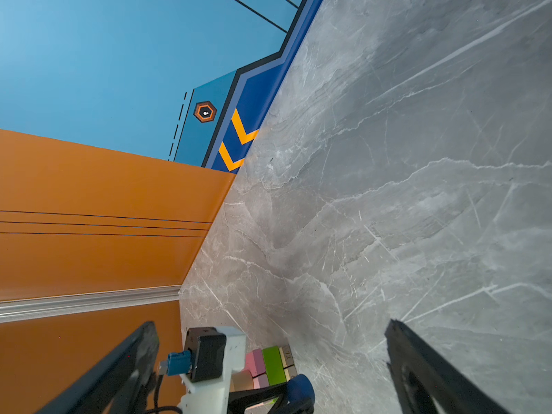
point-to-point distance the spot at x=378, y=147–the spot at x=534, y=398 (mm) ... 219
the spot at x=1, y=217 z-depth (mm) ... 485
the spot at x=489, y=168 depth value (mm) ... 187
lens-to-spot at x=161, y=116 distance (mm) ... 450
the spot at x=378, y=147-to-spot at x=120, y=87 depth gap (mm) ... 123
